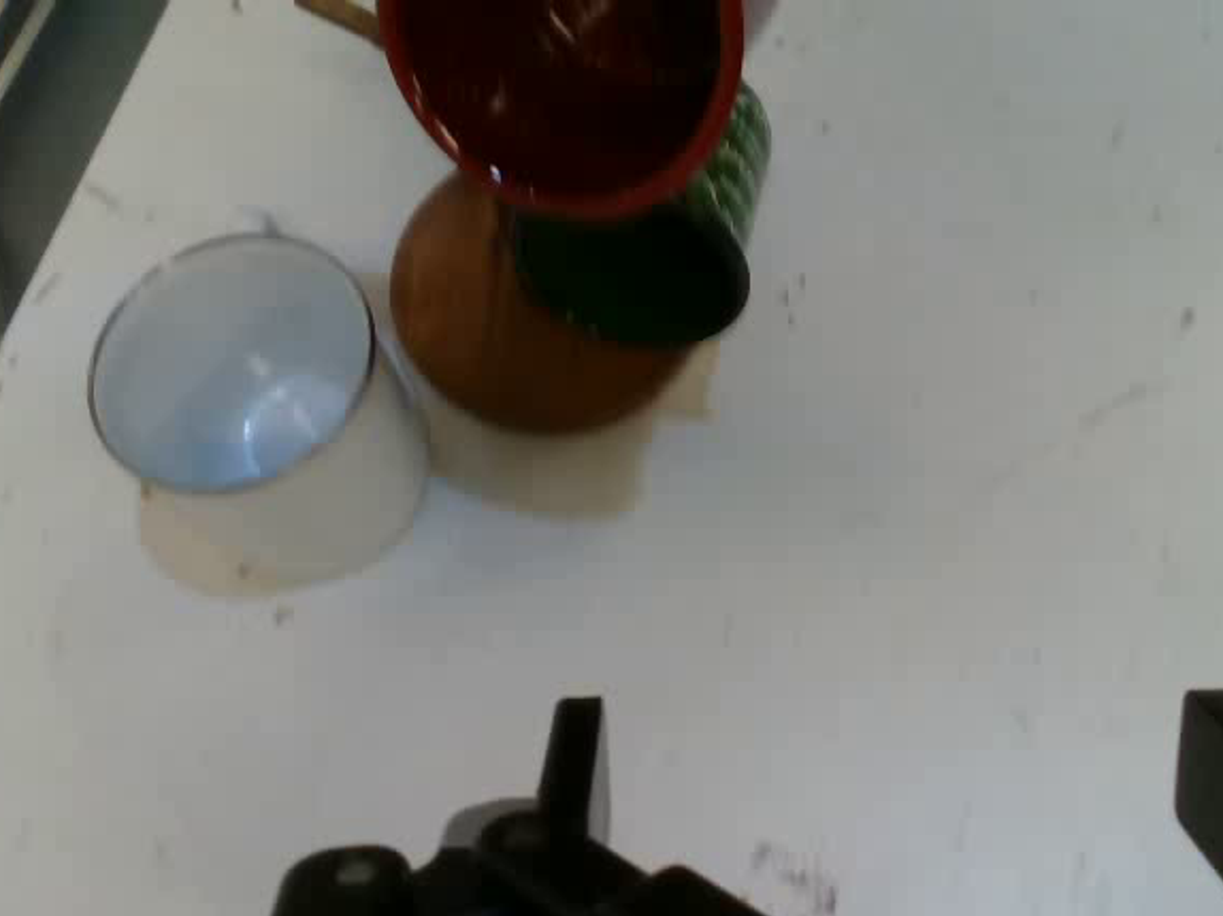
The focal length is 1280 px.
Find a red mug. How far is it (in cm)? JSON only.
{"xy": [582, 107], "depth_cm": 39.7}
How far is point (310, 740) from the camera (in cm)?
51.5
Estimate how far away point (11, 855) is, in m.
0.510
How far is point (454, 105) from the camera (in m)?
0.364
